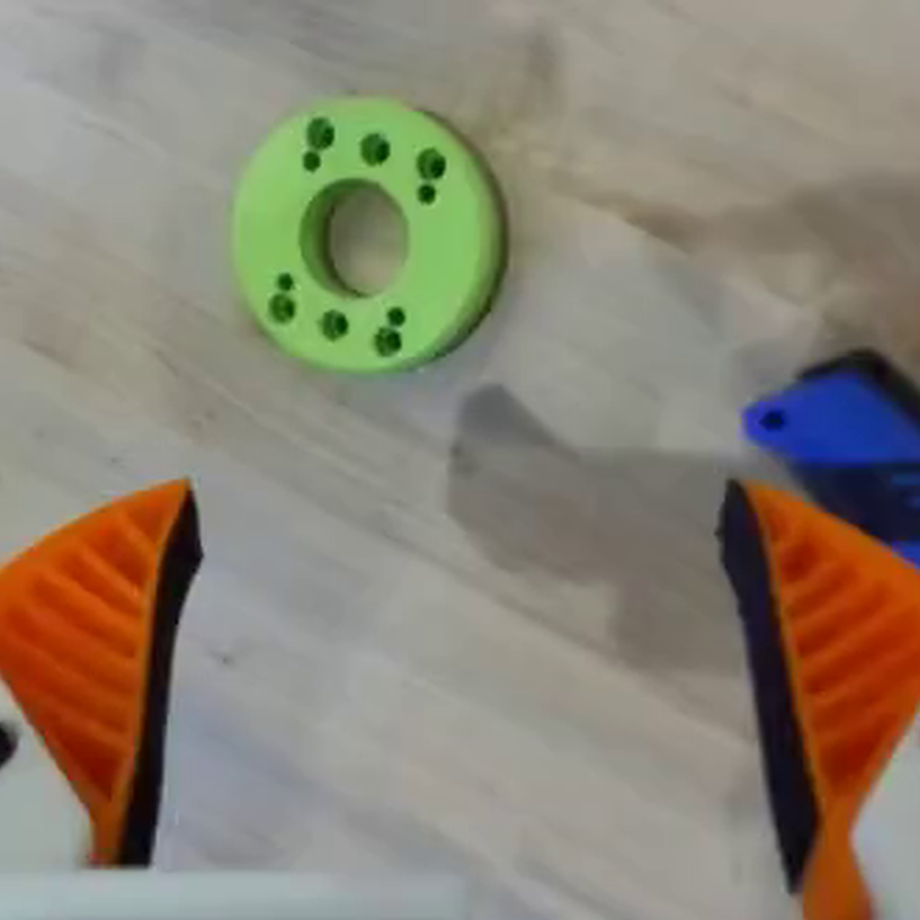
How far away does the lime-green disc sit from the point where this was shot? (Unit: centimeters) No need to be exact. 32 cm
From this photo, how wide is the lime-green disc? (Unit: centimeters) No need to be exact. 9 cm
